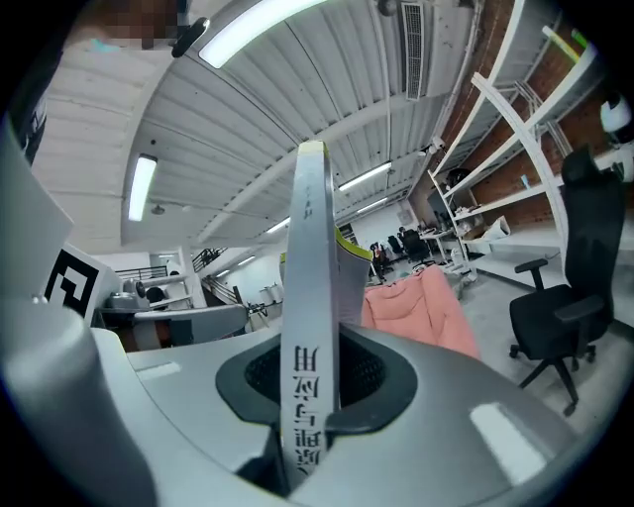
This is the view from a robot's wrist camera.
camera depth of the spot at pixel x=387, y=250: 17.3 ft
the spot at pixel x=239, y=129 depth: 4.5 ft
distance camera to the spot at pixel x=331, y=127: 5.8 ft
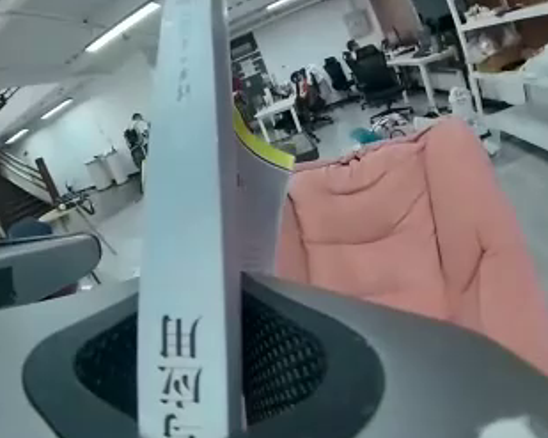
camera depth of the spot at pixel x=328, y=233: 2.5 ft
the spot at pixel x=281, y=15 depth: 13.7 ft
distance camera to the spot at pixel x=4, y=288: 0.3 ft
